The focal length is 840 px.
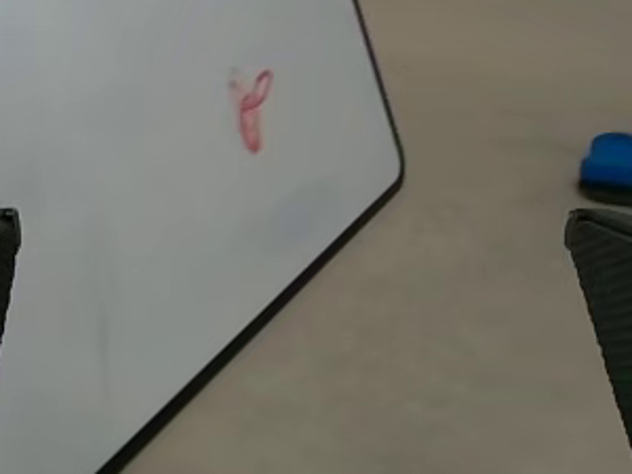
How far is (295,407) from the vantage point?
0.788 ft

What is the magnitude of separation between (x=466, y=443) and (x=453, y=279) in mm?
80

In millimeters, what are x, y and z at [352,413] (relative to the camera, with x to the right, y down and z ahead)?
(10, 49, 240)

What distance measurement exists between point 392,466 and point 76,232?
0.10 m

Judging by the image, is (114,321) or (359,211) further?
(359,211)

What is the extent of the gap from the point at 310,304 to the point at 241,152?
57mm

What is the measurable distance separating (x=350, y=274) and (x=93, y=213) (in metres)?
0.12

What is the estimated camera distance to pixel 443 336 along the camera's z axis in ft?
0.90

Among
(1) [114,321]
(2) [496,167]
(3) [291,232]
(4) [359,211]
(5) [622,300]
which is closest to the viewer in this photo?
(5) [622,300]

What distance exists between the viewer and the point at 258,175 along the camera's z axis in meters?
0.27

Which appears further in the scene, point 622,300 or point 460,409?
point 460,409

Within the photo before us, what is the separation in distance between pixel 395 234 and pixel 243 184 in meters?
0.08

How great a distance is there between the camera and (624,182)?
1.152 feet

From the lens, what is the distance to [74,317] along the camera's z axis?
0.654 ft

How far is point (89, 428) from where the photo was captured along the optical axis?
20.1cm

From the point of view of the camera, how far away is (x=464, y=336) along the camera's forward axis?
0.27 metres

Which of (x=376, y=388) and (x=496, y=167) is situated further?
(x=496, y=167)

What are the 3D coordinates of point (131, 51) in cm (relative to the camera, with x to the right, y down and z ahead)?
(-5.1, -5.2, 22.5)

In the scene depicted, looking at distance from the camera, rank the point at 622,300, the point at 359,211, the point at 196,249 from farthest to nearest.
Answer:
the point at 359,211
the point at 196,249
the point at 622,300

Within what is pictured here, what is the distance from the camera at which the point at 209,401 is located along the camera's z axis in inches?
9.38

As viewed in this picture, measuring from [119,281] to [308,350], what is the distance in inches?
2.86

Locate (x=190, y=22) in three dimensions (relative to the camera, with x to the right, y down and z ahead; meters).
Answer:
(-0.038, -0.066, 0.249)

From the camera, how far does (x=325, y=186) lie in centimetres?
30.9
